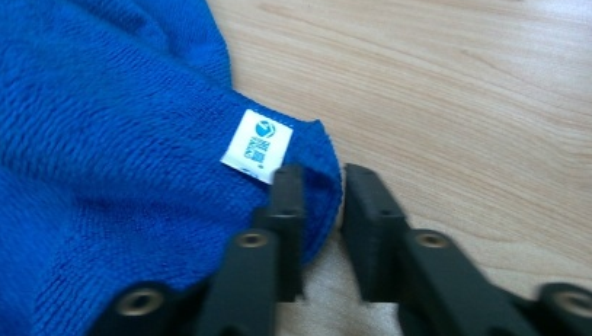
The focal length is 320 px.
1. Can you tell how far point column 104, row 233 is from the camera? Measure in centimeters. Answer in a sentence.
The camera depth at point column 104, row 233 is 9.4 centimeters.
2. Who is nearer to the camera, the cloth near column 96, row 141 or point column 474, row 182? Answer in a sentence.
In the depth comparison of the cloth near column 96, row 141 and point column 474, row 182, the closer one is the cloth near column 96, row 141.
3. Depth-wise, how much farther is point column 73, row 35 than point column 45, row 223? Measure in centimeters. Answer in a sentence.
Along the viewing axis, point column 73, row 35 lies beyond point column 45, row 223 by 3.6 centimeters.
4. Please tell me the depth of point column 584, row 282 as seen from the camera. Measure in centimeters. Answer in a sentence.
Along the camera's viewing axis, point column 584, row 282 is 10.5 centimeters out.
5. Can you tell me which is farther away, point column 432, row 261 or point column 454, row 111? Answer in a sentence.
From the camera's viewpoint, the farther of point column 432, row 261 and point column 454, row 111 is point column 454, row 111.
